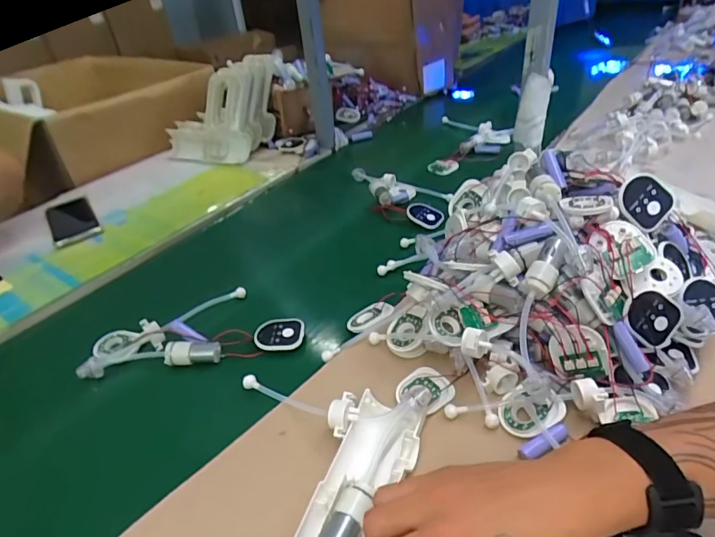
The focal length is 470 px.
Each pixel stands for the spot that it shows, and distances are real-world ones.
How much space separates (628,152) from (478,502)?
0.79 meters

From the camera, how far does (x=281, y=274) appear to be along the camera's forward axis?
1.12m

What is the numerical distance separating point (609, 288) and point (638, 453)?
19.2cm

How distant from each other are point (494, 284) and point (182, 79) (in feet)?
2.92

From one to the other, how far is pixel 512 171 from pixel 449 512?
0.41m

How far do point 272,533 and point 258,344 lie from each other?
0.712 ft

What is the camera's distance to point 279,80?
1066 mm

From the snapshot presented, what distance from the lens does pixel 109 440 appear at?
0.58m

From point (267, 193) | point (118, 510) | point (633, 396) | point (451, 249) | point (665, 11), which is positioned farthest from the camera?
point (665, 11)

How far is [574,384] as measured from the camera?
434 millimetres

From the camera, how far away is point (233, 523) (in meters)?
0.39

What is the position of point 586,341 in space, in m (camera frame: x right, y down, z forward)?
(0.213, 0.068, 0.436)

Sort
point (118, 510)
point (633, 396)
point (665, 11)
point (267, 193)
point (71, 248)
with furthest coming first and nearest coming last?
point (665, 11), point (267, 193), point (71, 248), point (118, 510), point (633, 396)

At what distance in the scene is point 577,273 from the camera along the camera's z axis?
17.08 inches

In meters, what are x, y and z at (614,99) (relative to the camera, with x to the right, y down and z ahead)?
(0.613, -0.403, 1.121)

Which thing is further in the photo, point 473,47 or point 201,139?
point 473,47

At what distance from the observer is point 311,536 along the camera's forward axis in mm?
363

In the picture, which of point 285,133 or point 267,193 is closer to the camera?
point 267,193

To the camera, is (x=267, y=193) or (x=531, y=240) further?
(x=267, y=193)

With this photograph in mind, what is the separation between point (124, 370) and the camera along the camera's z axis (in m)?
0.57

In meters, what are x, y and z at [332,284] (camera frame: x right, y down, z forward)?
(-0.060, 0.038, 1.135)

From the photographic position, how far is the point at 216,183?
938mm

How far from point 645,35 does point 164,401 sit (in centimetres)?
232.6
